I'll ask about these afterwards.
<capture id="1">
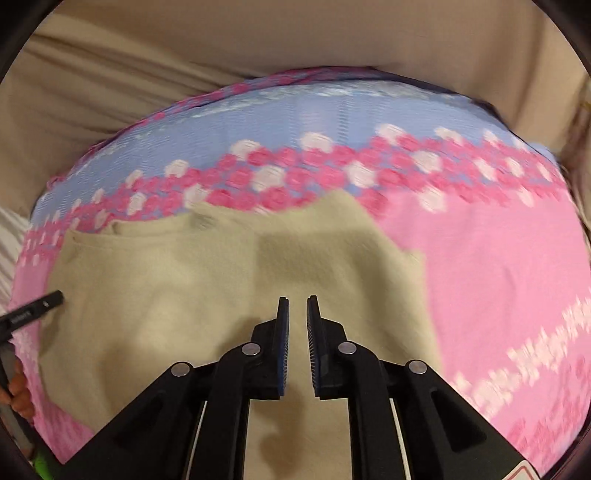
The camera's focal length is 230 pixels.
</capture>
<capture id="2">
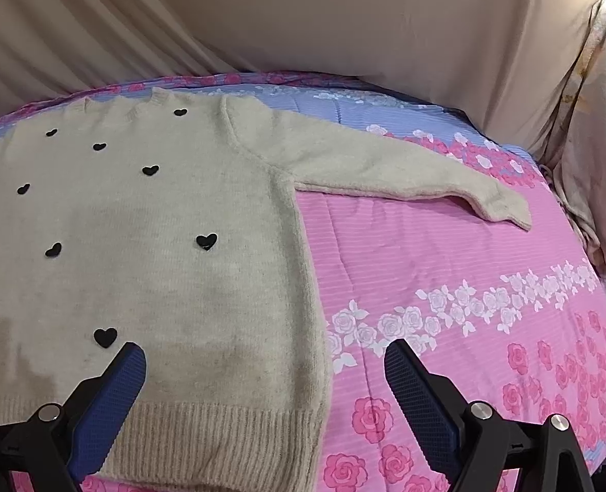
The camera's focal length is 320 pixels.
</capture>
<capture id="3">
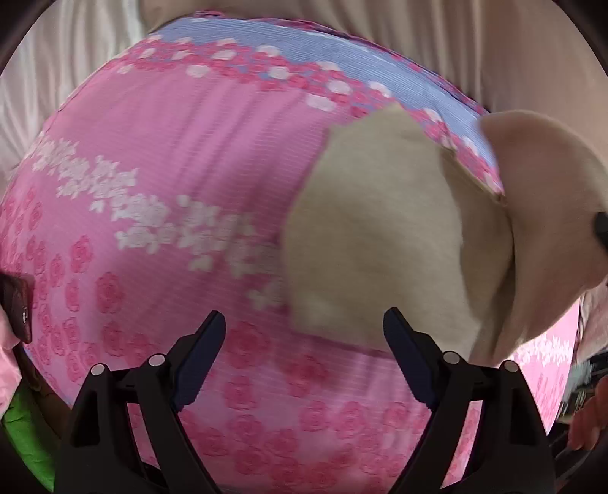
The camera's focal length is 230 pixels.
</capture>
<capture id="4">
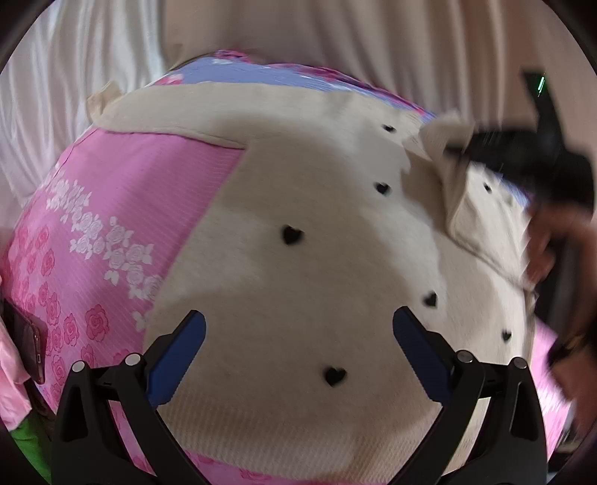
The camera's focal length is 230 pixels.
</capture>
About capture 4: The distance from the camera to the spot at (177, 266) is 19.4 cm.
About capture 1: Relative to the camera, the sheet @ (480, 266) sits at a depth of 17.7 cm.
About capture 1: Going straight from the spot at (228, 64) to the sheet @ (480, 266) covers 47.9 cm.
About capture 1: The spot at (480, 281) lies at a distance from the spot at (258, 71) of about 47.1 cm.
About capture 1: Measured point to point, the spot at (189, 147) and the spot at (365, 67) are 33.6 cm apart.
